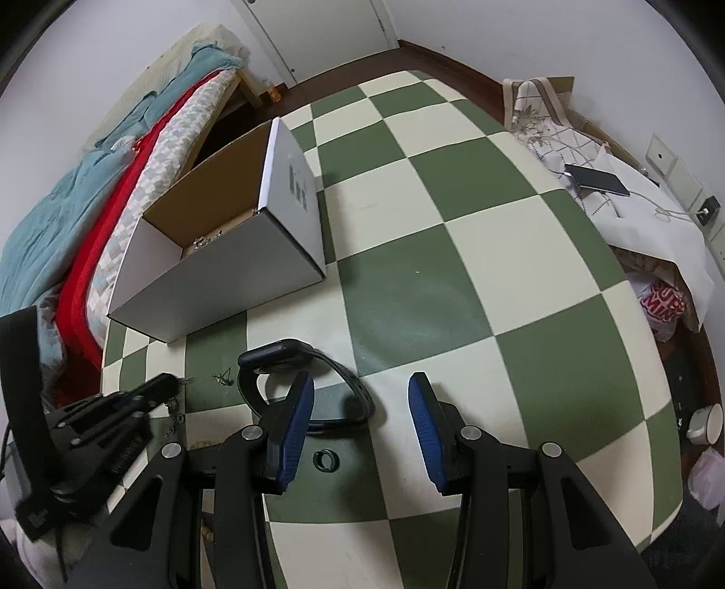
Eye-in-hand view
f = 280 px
1. Of the two, the spot at pixel (455, 151) and the spot at pixel (416, 316), which is closest to the camera?
A) the spot at pixel (416, 316) B) the spot at pixel (455, 151)
A) the spot at pixel (416, 316)
2. The spot at pixel (347, 241) from the spot at pixel (455, 151), distance?
A) 0.065 m B) 0.113 m
B) 0.113 m
3. What distance is the spot at pixel (347, 241) from the camera at?
A) 0.180 m B) 0.348 m
A) 0.180 m
4. Tell me the distance from the viewpoint to the spot at pixel (274, 79).
A) 2.268 m B) 1.437 m
B) 1.437 m
